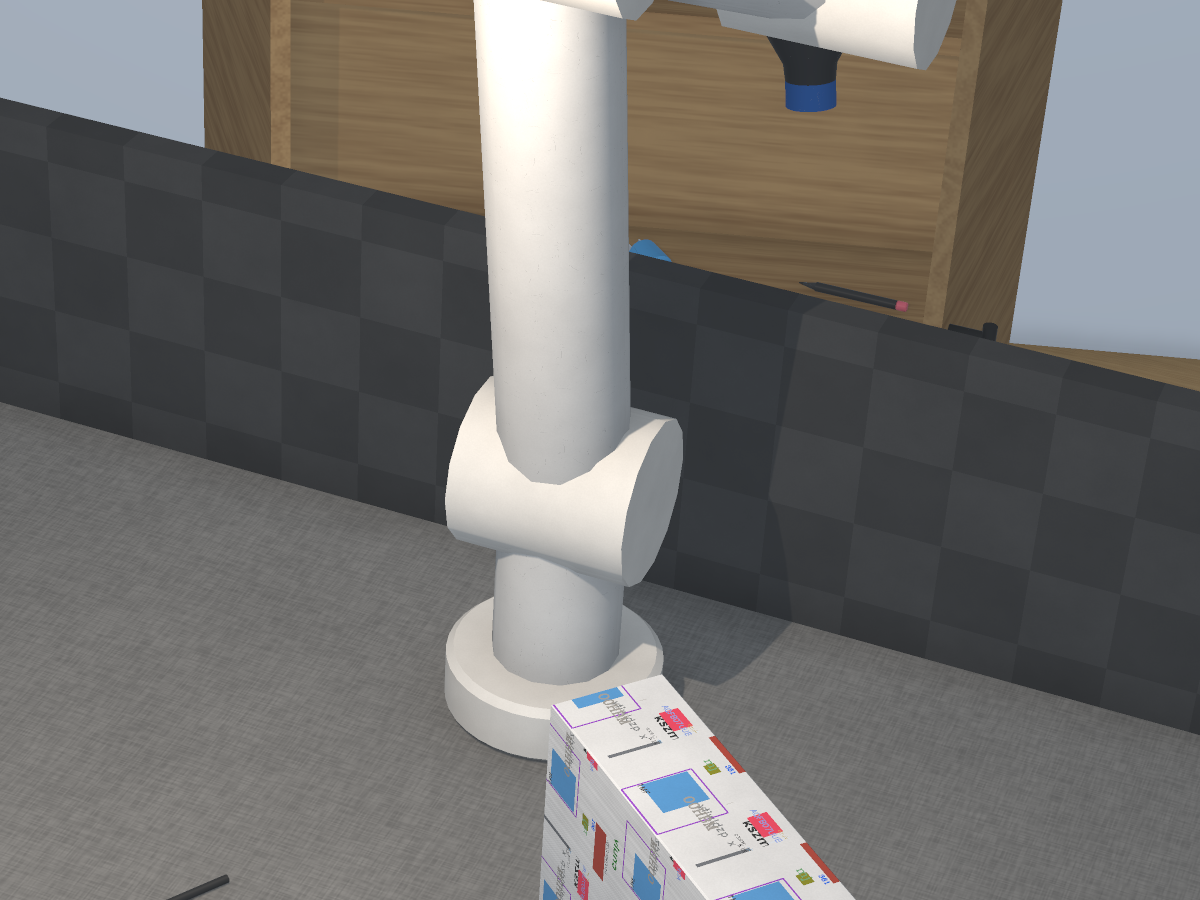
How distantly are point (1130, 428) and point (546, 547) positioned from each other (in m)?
0.312

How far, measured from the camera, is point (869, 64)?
8.465ft

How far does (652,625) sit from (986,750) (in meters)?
0.206

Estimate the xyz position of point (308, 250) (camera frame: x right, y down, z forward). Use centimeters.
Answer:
(-16.6, -11.4, 169.6)

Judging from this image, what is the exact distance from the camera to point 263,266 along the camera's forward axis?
5.623 ft

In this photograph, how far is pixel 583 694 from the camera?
5.168ft

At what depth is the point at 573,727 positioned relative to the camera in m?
1.340

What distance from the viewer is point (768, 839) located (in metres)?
1.283

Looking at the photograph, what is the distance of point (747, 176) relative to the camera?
2648mm

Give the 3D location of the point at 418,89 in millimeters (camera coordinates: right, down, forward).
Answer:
(-160, -318, 2625)

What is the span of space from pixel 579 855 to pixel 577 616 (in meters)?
0.220

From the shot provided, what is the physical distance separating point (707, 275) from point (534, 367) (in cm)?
20.0

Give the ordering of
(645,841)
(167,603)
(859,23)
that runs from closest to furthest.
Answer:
(645,841) < (859,23) < (167,603)

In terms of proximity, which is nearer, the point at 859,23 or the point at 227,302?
the point at 859,23

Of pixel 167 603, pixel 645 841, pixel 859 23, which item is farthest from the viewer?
pixel 167 603

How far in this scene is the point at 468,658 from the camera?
1.596 meters

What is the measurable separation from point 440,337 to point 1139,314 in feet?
7.094

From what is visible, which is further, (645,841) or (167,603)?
(167,603)

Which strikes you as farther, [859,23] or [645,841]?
[859,23]

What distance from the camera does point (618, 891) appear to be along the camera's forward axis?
4.366ft

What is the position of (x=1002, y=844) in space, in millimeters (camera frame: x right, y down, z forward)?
(209, 205, 1547)

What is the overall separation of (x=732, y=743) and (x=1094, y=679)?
0.207 meters

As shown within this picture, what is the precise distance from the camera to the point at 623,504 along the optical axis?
1.494 meters
